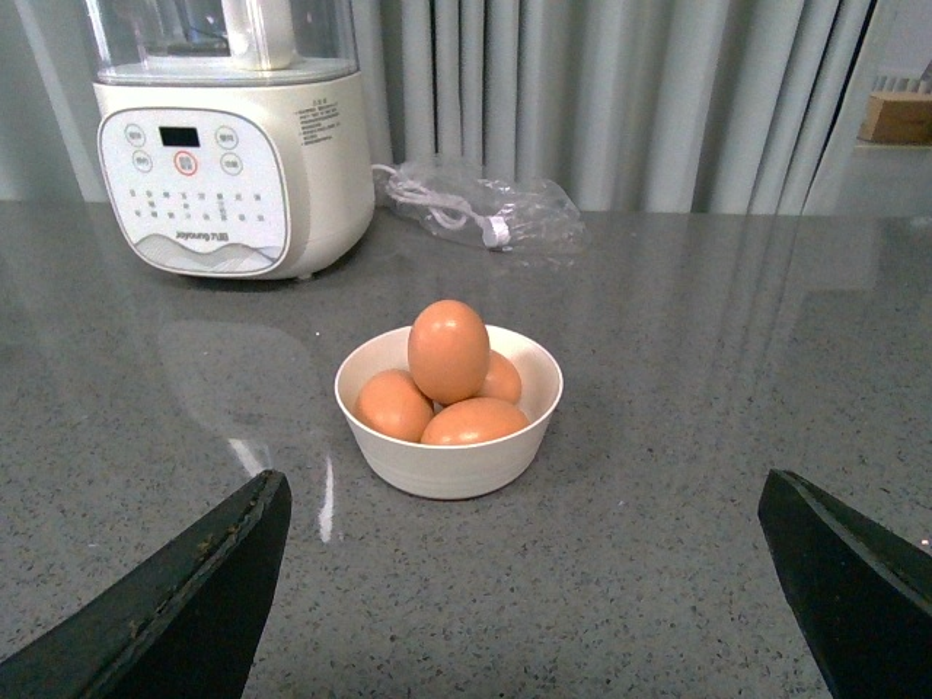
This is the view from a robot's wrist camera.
In the left-right direction, how far is the round white bowl at <450, 460> from the fingers in cm?
Answer: For the round white bowl at <450, 460>: 1.6cm left.
How much farther forward along the approach axis is the round white bowl at <450, 460> than the fingertips in cm?
Answer: 12.9cm along the approach axis.
